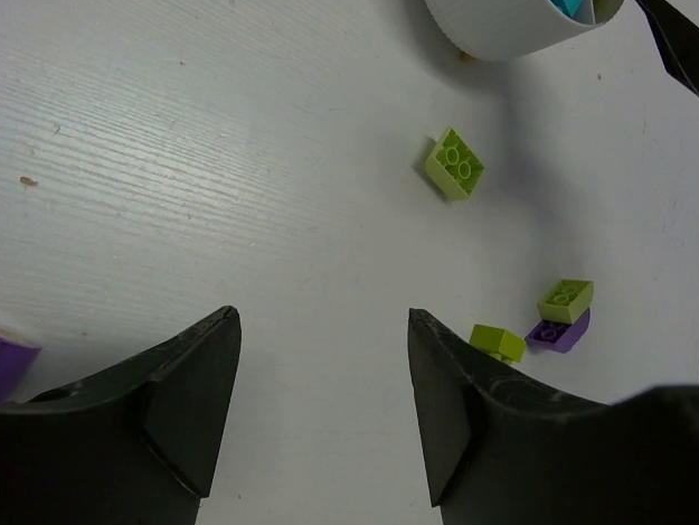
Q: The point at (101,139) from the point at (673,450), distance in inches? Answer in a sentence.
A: Measured in 3D, the distance from the point at (101,139) to the point at (673,450) is 10.1 in.
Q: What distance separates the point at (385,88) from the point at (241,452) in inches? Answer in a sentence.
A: The segment joining the point at (385,88) and the point at (241,452) has a length of 10.5 in.
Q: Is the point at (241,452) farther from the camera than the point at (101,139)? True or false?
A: True
